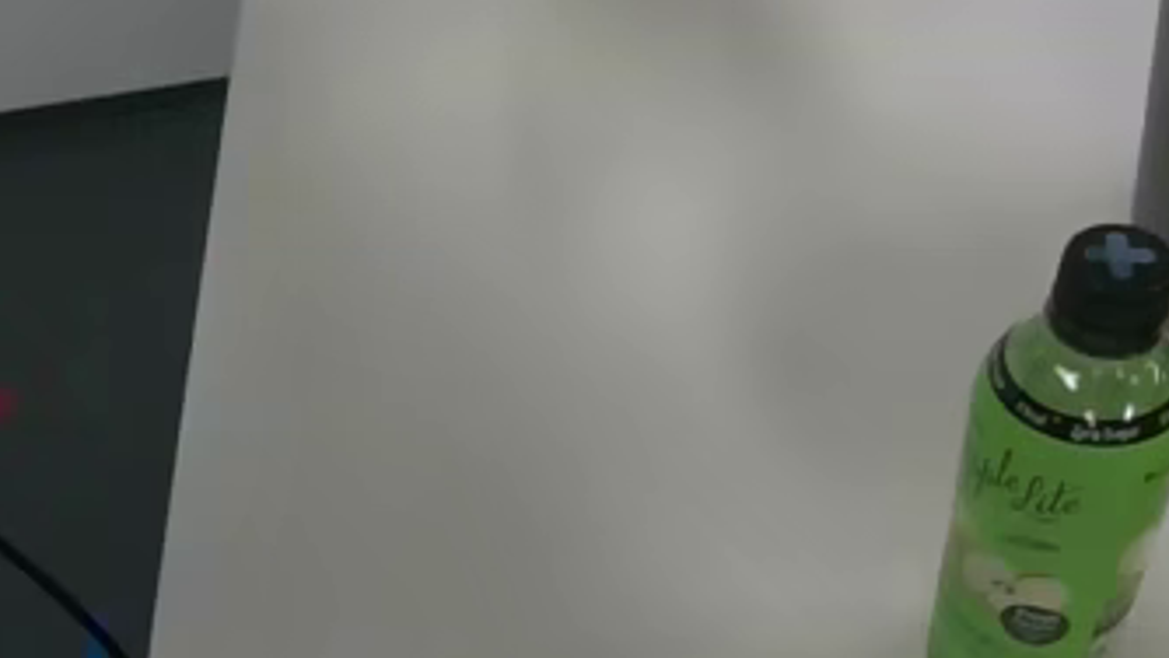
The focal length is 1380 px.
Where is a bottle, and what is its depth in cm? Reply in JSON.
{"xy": [1069, 453], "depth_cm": 37.9}
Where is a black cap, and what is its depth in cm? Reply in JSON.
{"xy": [1104, 288], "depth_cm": 35.6}
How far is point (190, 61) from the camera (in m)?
2.067
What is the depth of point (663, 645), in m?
0.534
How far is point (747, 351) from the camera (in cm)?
64.0
